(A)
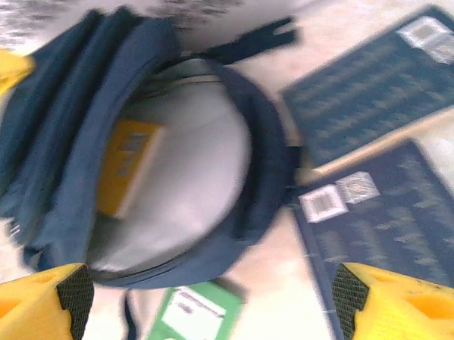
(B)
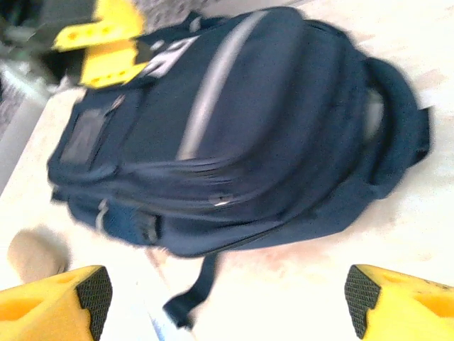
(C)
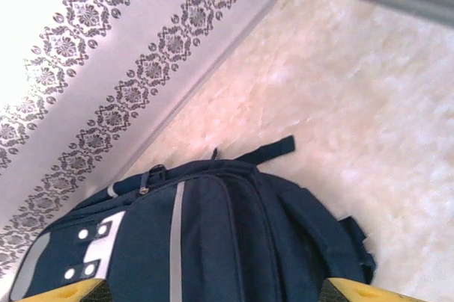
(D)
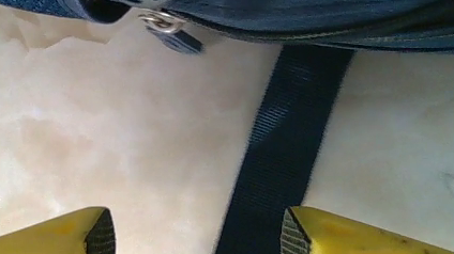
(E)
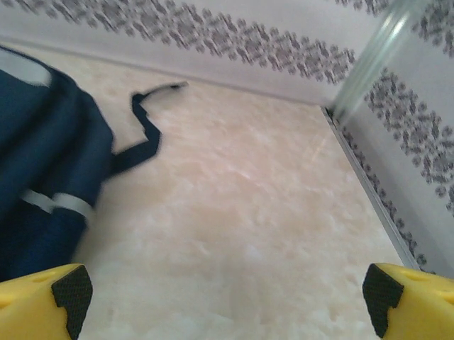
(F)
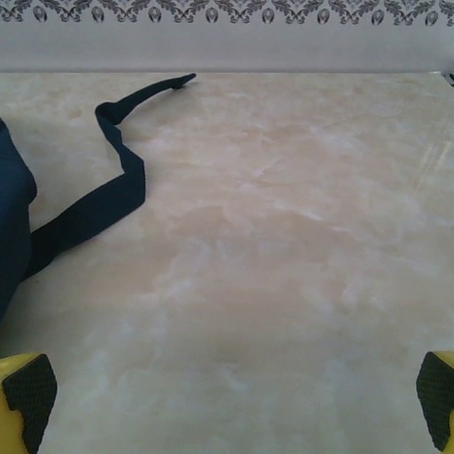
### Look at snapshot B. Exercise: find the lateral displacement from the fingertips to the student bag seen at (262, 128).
Right by 2.6 cm.

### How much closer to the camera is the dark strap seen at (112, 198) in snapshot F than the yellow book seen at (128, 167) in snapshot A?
15.9 cm.

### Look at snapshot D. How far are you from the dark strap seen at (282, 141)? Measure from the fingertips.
Approximately 6.5 cm.

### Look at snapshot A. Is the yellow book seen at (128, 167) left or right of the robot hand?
Left.

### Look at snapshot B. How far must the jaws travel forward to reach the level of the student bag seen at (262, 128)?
Approximately 13.1 cm.

